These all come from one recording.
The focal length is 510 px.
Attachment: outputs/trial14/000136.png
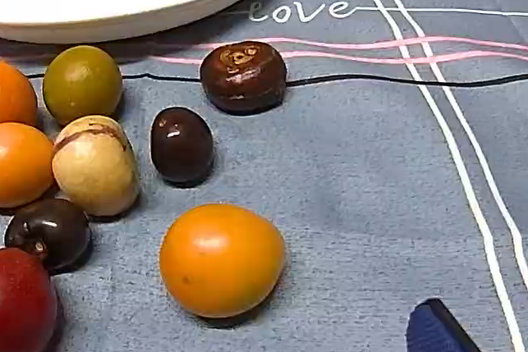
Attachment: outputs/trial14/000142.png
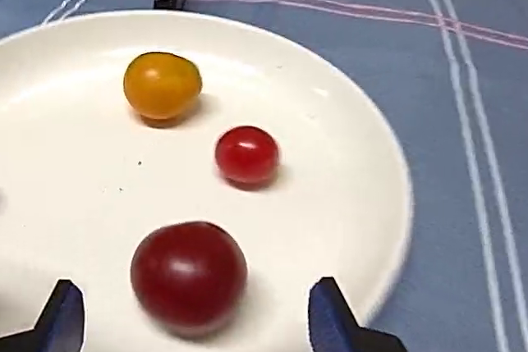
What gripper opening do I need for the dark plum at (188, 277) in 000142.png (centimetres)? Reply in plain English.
4.0 cm or so.

